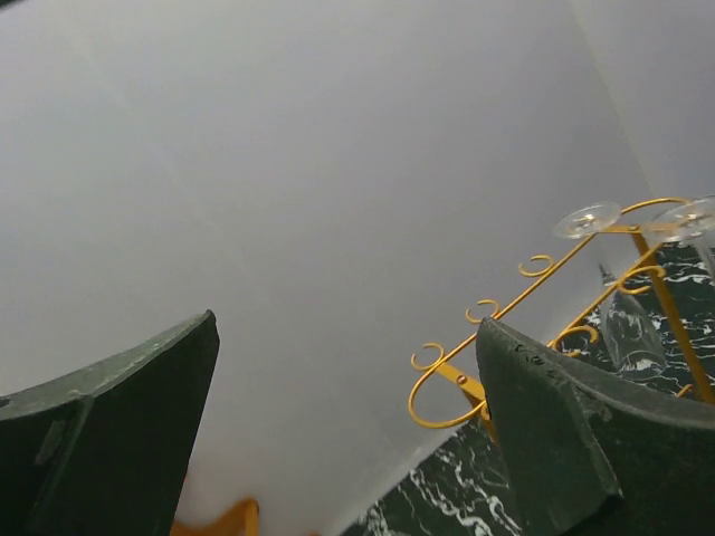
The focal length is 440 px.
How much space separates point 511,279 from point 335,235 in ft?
1.222

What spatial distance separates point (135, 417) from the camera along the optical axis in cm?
9.5

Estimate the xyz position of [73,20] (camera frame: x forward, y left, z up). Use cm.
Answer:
(63.2, 40.3, 36.6)

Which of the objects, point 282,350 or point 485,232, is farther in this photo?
point 485,232

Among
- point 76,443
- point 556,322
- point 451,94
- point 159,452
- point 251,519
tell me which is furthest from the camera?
point 556,322

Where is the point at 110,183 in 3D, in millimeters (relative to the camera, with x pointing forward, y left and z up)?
(656, 361, 132)

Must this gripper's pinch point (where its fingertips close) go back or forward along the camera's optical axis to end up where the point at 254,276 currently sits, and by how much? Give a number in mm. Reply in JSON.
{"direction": "forward", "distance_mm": 583}

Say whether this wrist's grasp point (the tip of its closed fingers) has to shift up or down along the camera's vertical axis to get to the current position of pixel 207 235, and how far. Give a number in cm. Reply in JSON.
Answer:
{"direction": "up", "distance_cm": 7.7}

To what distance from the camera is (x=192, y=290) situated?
702mm

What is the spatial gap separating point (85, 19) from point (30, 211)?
293 millimetres

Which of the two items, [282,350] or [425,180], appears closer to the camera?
[282,350]

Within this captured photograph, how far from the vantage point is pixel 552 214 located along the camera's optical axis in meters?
0.899

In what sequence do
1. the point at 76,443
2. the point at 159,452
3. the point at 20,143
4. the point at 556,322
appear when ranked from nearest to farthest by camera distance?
1. the point at 76,443
2. the point at 159,452
3. the point at 20,143
4. the point at 556,322

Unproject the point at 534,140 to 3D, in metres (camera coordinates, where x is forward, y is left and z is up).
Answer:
(0.873, -0.371, 0.263)

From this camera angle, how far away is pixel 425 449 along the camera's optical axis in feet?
2.687

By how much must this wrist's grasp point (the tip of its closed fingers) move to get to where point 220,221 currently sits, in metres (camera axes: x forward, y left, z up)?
(0.560, 0.206, 0.099)

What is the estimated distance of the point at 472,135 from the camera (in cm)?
83.3

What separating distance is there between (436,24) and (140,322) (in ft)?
2.372

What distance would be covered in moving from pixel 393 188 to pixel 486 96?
0.857 ft

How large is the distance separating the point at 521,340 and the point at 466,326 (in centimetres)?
75.9

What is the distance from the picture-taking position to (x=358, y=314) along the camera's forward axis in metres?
0.791

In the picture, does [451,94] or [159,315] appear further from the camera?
[451,94]

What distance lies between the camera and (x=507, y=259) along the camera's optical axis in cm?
87.4

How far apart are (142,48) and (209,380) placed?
0.691 metres

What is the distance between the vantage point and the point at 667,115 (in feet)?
2.703

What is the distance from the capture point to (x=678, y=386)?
24.63 inches

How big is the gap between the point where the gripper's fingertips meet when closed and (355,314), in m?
0.643
